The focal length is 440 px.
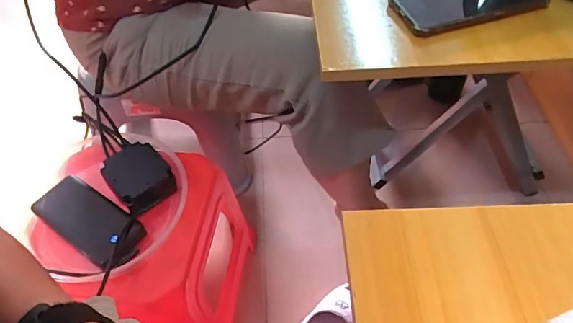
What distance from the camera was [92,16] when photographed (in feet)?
1.88

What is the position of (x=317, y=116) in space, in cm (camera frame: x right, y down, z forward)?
(3.9, -5.7, 55.9)

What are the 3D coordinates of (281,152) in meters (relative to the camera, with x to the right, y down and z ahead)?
(-0.013, -0.021, 1.041)

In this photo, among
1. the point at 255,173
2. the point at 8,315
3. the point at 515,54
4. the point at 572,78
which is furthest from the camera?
the point at 255,173

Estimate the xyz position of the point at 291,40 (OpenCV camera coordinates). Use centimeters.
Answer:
(0.6, -14.8, 53.9)

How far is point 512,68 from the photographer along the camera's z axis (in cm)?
44.4

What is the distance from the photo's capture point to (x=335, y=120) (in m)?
0.56

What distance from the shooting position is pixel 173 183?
0.60 m

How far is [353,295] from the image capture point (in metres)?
0.29

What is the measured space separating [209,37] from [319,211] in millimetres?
467

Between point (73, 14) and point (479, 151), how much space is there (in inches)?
35.74

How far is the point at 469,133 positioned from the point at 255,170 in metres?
0.51

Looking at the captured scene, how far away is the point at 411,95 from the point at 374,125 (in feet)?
2.05

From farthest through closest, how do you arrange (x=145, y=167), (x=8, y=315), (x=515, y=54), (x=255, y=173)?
(x=255, y=173)
(x=145, y=167)
(x=515, y=54)
(x=8, y=315)

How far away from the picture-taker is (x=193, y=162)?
2.149ft

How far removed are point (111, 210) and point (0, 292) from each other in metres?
0.33

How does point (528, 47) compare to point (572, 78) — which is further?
point (572, 78)

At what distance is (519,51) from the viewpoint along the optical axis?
44.5 centimetres

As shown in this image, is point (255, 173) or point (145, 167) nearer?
point (145, 167)

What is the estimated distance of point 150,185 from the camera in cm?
58.9

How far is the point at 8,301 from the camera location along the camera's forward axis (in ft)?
0.84

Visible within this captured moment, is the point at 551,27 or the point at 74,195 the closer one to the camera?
the point at 551,27

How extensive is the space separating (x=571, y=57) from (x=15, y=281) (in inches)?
20.06
